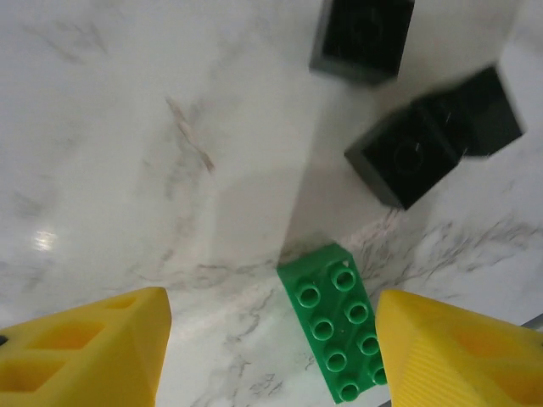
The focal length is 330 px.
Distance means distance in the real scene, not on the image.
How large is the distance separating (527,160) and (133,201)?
0.192m

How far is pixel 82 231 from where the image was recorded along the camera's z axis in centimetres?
13.9

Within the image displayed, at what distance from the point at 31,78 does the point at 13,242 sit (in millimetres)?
67

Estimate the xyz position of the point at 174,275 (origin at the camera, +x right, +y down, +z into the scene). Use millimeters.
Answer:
(-43, 33, 148)

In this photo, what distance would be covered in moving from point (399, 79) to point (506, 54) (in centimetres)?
5.7

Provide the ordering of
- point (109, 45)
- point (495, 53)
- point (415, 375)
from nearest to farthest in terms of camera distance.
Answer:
point (415, 375) < point (109, 45) < point (495, 53)

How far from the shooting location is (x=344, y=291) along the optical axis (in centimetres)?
13.4

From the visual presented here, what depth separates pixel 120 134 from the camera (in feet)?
0.450

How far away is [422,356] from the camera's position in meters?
0.068

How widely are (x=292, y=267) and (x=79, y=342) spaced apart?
9.1cm

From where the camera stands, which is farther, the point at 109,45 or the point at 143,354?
the point at 109,45

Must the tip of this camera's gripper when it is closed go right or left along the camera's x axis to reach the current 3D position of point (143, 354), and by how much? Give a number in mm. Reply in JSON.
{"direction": "left", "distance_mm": 31}

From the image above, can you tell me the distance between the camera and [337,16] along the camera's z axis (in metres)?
0.121

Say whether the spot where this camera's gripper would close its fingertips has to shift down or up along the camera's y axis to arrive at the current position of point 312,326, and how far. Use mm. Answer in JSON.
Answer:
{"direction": "down", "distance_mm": 21}

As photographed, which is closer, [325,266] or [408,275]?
[325,266]

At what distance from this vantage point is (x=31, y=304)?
140mm

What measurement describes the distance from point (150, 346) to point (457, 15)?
18.3 centimetres

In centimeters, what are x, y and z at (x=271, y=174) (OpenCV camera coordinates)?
(0.0, -1.2, 14.8)

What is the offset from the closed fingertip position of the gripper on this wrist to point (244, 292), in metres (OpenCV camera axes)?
(-0.013, 0.012, 0.058)

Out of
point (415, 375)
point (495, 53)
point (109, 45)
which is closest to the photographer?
point (415, 375)

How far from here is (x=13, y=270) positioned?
13.7 centimetres

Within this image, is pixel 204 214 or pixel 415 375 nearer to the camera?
pixel 415 375

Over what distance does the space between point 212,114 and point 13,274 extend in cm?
10.7

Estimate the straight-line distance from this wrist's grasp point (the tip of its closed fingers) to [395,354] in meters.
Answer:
0.034

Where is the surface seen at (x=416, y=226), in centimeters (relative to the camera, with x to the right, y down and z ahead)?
(7.1, 1.2, 16.2)

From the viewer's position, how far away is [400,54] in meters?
0.126

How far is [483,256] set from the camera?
17.0 centimetres
